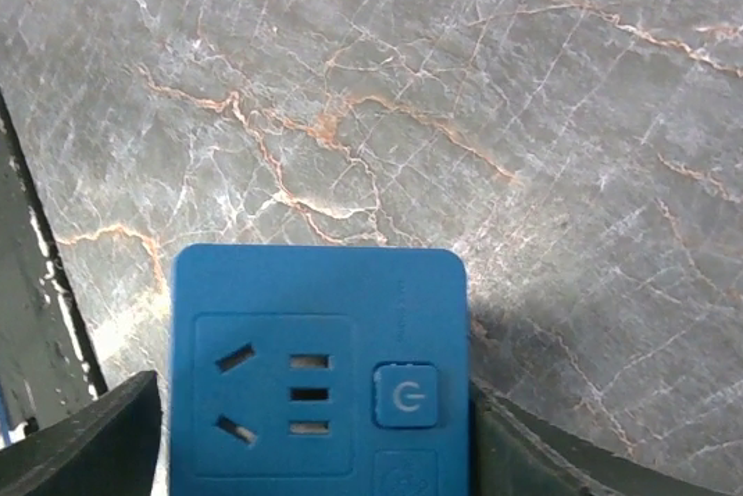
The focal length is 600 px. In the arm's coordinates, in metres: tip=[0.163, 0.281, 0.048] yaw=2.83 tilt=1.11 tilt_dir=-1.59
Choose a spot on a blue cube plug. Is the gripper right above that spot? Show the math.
Blue cube plug: pixel (318, 396)
Where the gripper would land: (303, 382)
Error right in the picture ≈ 0.020 m
Error up in the picture ≈ -0.004 m
Picture right, in the arm's axes = (cos(yaw), sin(yaw)) = (cos(2.83), sin(2.83)) = (-0.952, 0.307)
Picture up, in the arm's axes = (-sin(yaw), cos(yaw)) = (-0.307, -0.952)
Move = error right × picture right + error up × picture up = 0.020 × (-0.952, 0.307) + (-0.004) × (-0.307, -0.952) = (-0.018, 0.010) m
Target = tip + move = (0.163, 0.281) + (-0.018, 0.010) = (0.145, 0.291) m
Length of the move = √((-0.018)² + 0.010²) = 0.021 m
Lined up (within 0.02 m)? 0.021 ≥ 0.02, so no
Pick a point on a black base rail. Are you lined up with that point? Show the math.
Black base rail: pixel (3, 300)
Where the gripper would land: (303, 382)
Error right in the picture ≈ -0.198 m
Error up in the picture ≈ 0.043 m
Picture right, in the arm's axes = (cos(yaw), sin(yaw)) = (cos(2.83), sin(2.83)) = (-0.952, 0.307)
Picture up, in the arm's axes = (-sin(yaw), cos(yaw)) = (-0.307, -0.952)
Move = error right × picture right + error up × picture up = -0.198 × (-0.952, 0.307) + 0.043 × (-0.307, -0.952) = (0.175, -0.102) m
Target = tip + move = (0.163, 0.281) + (0.175, -0.102) = (0.338, 0.179) m
Length of the move = √(0.175² + (-0.102)²) = 0.203 m
Lined up (within 0.02 m)? 0.203 ≥ 0.02, so no
